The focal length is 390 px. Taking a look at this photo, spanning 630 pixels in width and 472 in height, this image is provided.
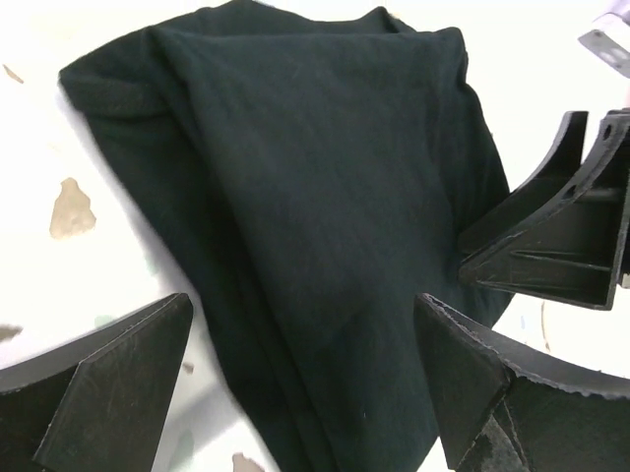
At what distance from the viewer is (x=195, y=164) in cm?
14.8

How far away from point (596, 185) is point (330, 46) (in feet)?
0.51

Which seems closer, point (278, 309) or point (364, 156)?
point (278, 309)

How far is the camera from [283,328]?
0.491ft

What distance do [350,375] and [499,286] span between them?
12.1cm

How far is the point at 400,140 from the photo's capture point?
240 millimetres

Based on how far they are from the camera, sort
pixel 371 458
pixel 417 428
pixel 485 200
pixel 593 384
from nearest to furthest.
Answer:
1. pixel 593 384
2. pixel 371 458
3. pixel 417 428
4. pixel 485 200

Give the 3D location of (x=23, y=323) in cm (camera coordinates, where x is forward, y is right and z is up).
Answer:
(11.7, -9.2, -2.6)

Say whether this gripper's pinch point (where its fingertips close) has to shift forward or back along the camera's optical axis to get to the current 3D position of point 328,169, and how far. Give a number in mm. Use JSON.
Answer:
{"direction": "forward", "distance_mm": 34}

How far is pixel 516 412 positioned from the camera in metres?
0.07

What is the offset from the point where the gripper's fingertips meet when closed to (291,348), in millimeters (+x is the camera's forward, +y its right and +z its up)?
(3, -3, -19)

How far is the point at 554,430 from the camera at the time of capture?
62 millimetres

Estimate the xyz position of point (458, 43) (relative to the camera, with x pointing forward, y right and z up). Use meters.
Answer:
(0.291, 0.105, 0.150)

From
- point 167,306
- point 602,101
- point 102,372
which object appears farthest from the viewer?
point 602,101

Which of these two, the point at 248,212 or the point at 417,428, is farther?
the point at 417,428

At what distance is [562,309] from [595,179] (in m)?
0.30

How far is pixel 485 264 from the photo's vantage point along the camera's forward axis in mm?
234

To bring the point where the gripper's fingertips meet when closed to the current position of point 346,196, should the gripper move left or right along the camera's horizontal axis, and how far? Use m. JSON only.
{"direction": "right", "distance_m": 0.020}

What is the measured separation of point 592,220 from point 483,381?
164mm

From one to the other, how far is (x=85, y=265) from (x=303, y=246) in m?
0.08

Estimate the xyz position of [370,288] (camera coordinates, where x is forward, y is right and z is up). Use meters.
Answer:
(0.188, 0.024, -0.024)

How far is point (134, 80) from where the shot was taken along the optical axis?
0.13 meters

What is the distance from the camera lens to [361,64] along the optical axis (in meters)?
0.22

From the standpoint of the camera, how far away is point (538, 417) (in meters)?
0.07

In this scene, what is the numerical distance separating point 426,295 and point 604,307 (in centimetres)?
13.2

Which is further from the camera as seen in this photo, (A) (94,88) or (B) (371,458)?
(B) (371,458)

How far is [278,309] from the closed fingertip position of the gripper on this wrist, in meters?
0.009
